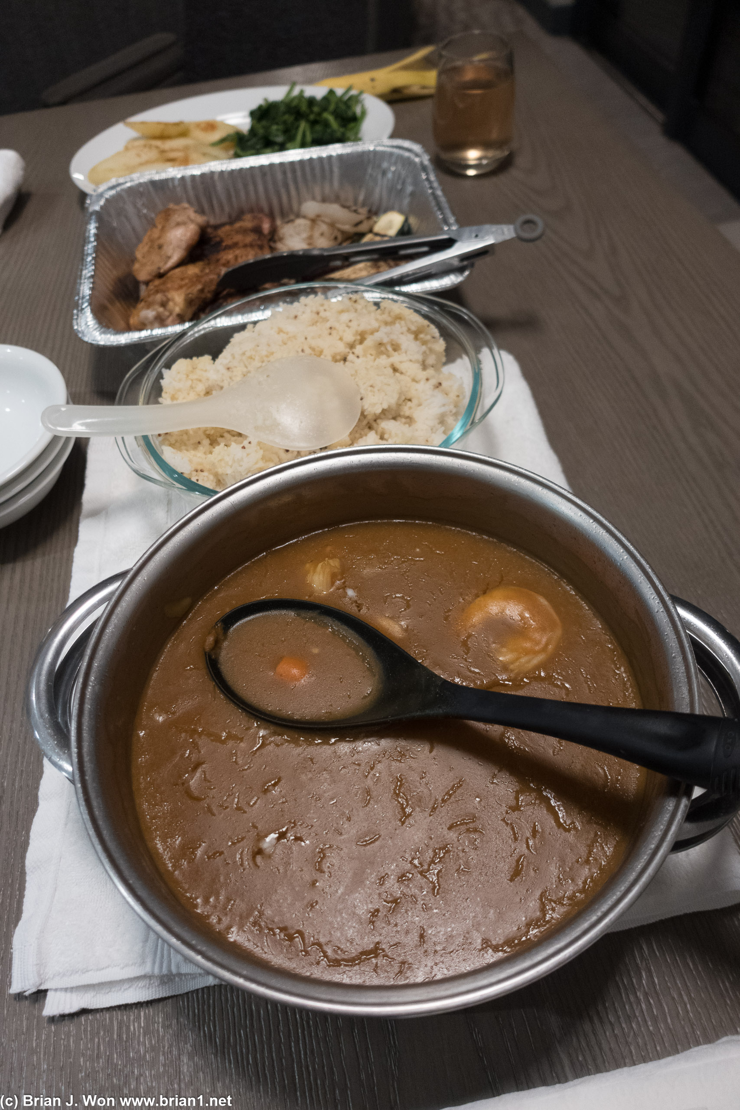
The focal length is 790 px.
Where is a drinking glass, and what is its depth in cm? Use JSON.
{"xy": [474, 102], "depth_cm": 66.3}
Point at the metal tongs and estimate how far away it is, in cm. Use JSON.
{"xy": [399, 246], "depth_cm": 56.7}
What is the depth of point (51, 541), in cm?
48.6
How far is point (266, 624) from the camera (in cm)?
36.9
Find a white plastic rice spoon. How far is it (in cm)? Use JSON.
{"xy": [239, 407], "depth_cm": 45.7}
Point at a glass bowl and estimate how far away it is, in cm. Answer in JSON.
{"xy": [262, 305], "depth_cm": 53.4}
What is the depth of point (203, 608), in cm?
37.5
